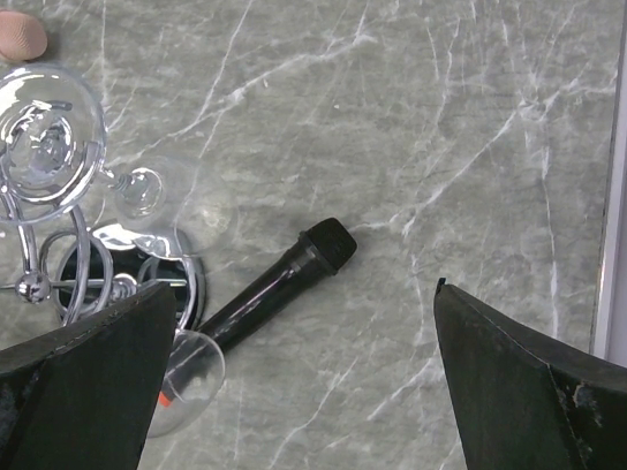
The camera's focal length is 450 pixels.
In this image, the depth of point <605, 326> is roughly 41 centimetres.
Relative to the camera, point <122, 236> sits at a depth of 44 centimetres.
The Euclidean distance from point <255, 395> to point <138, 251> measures 18 centimetres.
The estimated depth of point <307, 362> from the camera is 43 centimetres.
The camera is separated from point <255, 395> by 43 centimetres.
